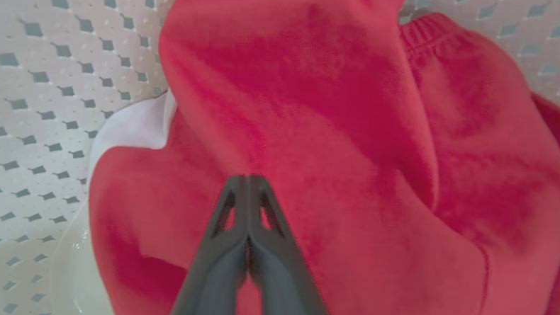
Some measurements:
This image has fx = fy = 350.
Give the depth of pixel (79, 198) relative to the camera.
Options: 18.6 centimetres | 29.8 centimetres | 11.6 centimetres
18.6 centimetres

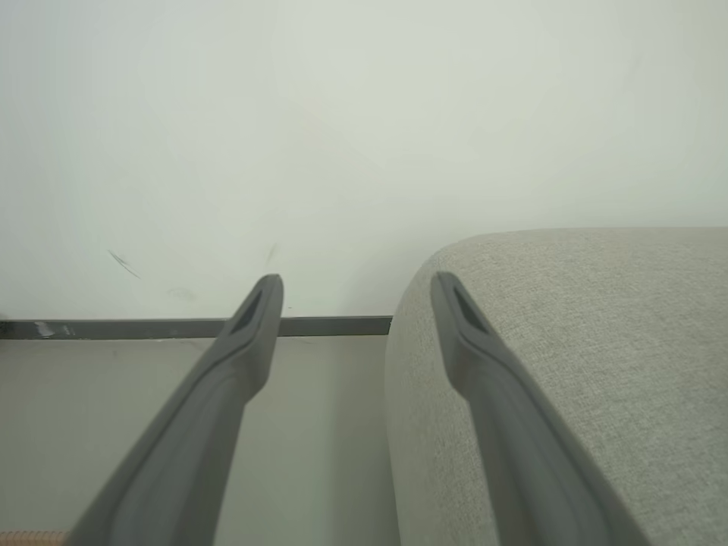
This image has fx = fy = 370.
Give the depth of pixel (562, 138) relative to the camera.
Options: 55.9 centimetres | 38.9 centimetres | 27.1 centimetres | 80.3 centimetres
55.9 centimetres

